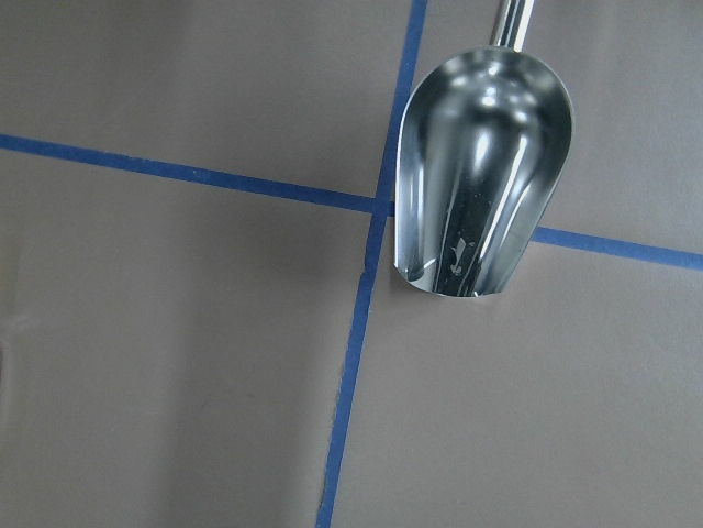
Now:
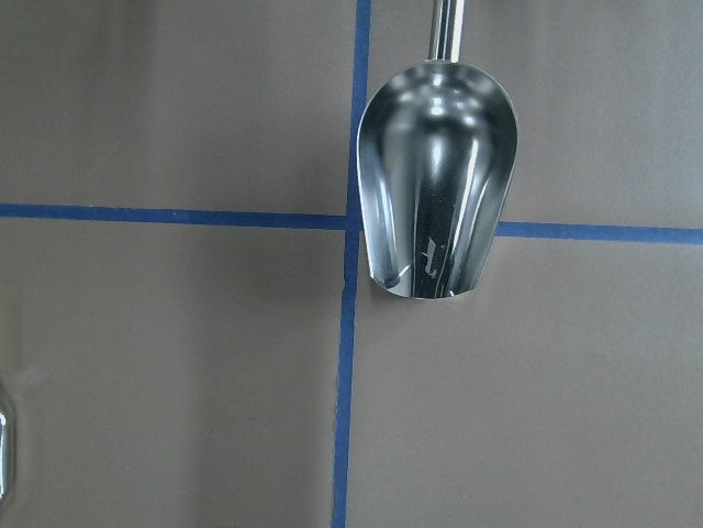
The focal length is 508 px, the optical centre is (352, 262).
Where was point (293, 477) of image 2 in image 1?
[285, 461]
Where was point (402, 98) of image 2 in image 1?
[455, 82]
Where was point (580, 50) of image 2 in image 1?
[643, 58]
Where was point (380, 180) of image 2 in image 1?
[418, 166]
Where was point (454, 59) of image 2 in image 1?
[517, 48]
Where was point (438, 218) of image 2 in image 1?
[474, 214]
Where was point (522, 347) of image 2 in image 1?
[538, 358]
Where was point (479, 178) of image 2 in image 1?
[522, 178]
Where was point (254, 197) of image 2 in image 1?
[280, 166]
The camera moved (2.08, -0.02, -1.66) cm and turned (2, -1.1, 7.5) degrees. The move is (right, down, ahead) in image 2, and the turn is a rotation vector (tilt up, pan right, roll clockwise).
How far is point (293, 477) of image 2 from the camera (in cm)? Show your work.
Match in image 1: (285, 461)
Lens distortion: small
Without the rotation = (285, 461) rotated by (-2, 1.1, -7.5) degrees = (322, 488)
Parallax in x = 322 − 293 = 29 px
Pixels from centre = 322 − 352 = -30 px
Depth = (focal length × move right − pixels from centre × move ahead) ÷ parallax = (508 × 2.08 − (-30) × (-1.66)) ÷ 29 = (1056.64 − 49.8) ÷ 29 = 1006.84 ÷ 29 = 34.7 cm
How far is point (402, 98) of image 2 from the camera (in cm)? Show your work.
Match in image 1: (455, 82)
Lens distortion: small
Without the rotation = (455, 82) rotated by (-2, 1.1, -7.5) degrees = (441, 89)
Parallax in x = 441 − 402 = 39 px
Pixels from centre = 441 − 352 = 89 px
Depth = (focal length × move right − pixels from centre × move ahead) ÷ parallax = (508 × 2.08 − 89 × (-1.66)) ÷ 39 = (1056.64 − (-147.74)) ÷ 39 = 1204.38 ÷ 39 = 30.9 cm
